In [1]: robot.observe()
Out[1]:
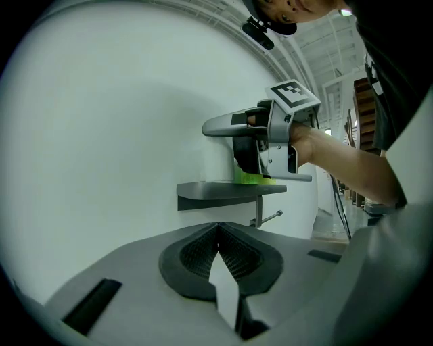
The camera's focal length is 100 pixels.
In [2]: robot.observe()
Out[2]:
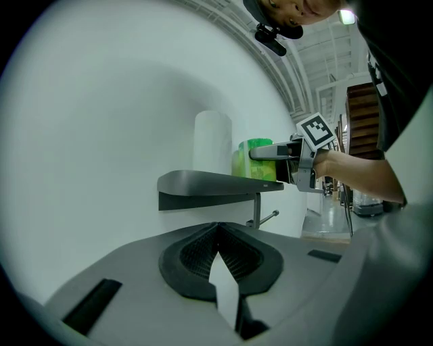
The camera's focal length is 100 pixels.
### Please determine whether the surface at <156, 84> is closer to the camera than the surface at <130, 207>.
nope

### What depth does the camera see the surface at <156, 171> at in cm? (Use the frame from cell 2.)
14.8 cm

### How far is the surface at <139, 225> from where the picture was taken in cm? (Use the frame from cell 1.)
13.9 cm

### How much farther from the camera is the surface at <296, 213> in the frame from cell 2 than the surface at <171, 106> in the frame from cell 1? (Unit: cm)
70.8 cm

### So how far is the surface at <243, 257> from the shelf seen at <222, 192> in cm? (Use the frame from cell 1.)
7.4 cm

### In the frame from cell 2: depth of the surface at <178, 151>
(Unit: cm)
17.6 cm

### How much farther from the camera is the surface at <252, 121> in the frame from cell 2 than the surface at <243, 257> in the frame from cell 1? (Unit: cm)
32.1 cm

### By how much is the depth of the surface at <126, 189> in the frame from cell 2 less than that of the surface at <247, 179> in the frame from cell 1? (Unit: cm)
12.3 cm

